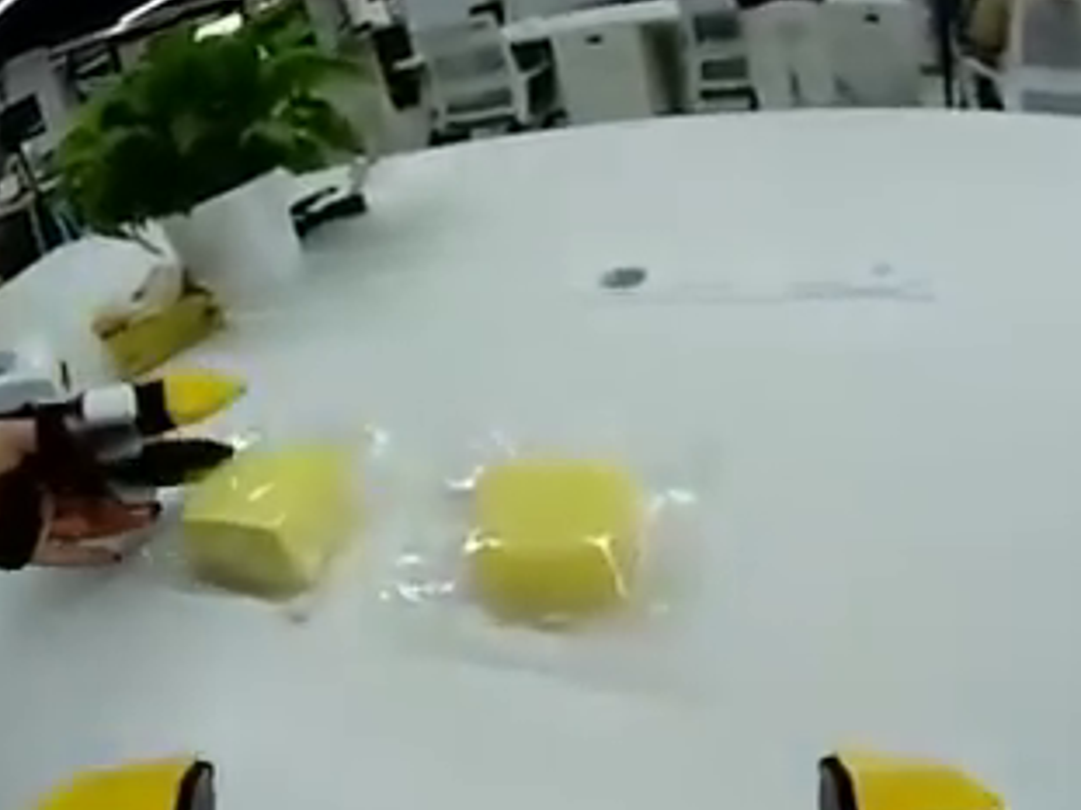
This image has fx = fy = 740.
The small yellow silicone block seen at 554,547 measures 7 cm across.
